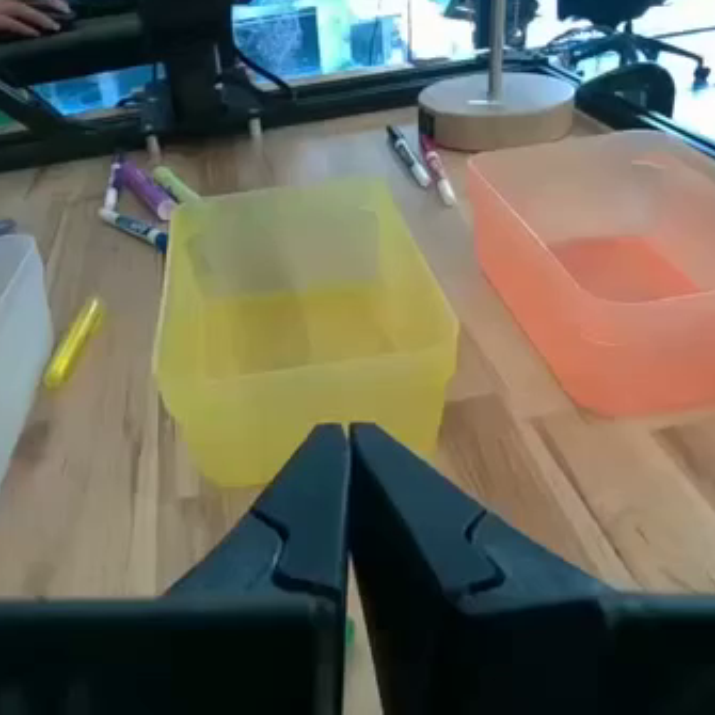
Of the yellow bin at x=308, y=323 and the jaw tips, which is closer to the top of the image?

the yellow bin at x=308, y=323

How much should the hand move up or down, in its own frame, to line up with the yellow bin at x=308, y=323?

8.4 centimeters down

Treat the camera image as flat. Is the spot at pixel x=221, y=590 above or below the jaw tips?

below

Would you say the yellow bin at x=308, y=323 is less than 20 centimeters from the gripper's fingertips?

no

